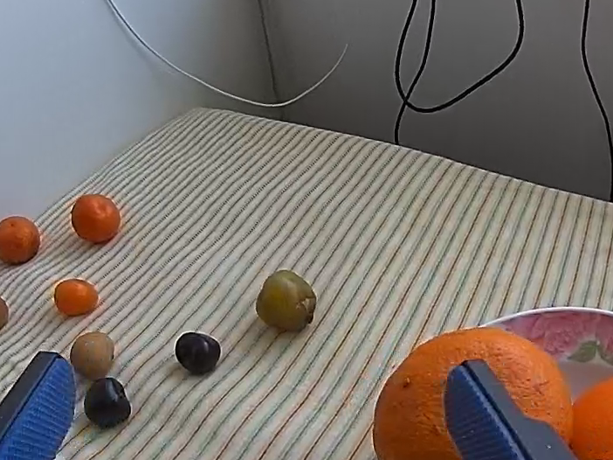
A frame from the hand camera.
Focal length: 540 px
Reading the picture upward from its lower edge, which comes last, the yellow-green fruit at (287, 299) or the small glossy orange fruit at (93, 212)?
the small glossy orange fruit
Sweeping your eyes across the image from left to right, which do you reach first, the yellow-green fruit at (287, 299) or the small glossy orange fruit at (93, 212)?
the small glossy orange fruit
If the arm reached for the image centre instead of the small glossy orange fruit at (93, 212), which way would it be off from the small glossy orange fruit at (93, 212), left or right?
right
